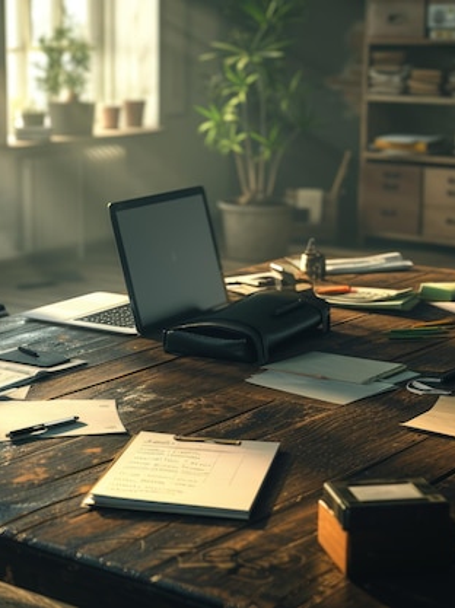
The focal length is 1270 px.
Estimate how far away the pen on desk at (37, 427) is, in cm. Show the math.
Edges: (5, 436), (79, 419)
Actual size ≈ 11.9 cm
Apparent size = √((79 - 5)² + (436 - 419)²) = 76 px
Distance = focal length · actual size / apparent size = 1270 · 11.9 / 76 = 198.9 cm
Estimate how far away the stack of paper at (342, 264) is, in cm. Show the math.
Edges: (292, 265), (411, 261)
Actual size ≈ 31.6 cm
Apparent size = √((411 - 292)² + (265 - 261)²) = 119 px
Distance = focal length · actual size / apparent size = 1270 · 31.6 / 119 = 337.2 cm
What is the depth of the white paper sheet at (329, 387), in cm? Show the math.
Edges: (247, 379), (385, 392)
Actual size ≈ 24.4 cm
Apparent size = √((385 - 247)² + (392 - 379)²) = 139 px
Distance = focal length · actual size / apparent size = 1270 · 24.4 / 139 = 222.9 cm
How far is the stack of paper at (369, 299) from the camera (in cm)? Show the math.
Edges: (320, 297), (420, 299)
Actual size ≈ 23.3 cm
Apparent size = √((420 - 320)² + (299 - 297)²) = 100 px
Distance = focal length · actual size / apparent size = 1270 · 23.3 / 100 = 295.9 cm
